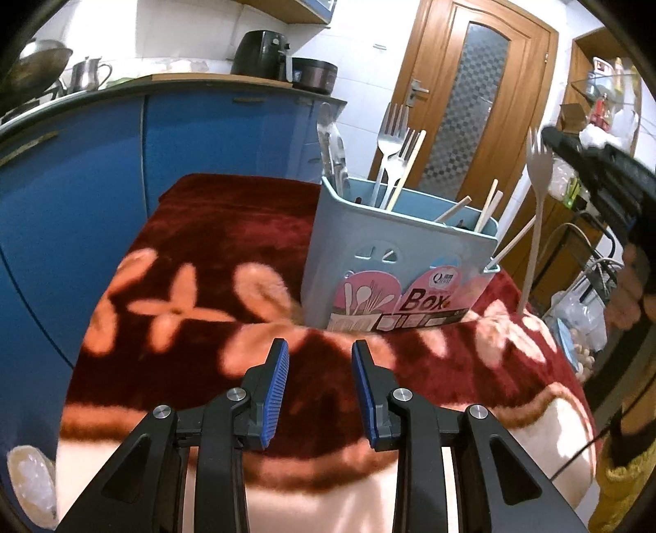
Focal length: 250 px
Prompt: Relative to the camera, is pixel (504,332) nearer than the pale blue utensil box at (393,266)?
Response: no

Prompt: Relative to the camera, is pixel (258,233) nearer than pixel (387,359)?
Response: no

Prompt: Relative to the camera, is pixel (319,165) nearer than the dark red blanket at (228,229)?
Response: no

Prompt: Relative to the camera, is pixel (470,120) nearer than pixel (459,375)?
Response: no

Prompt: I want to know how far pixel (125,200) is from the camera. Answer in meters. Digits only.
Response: 0.418

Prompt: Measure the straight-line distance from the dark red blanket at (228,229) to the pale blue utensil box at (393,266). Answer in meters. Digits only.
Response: 0.201

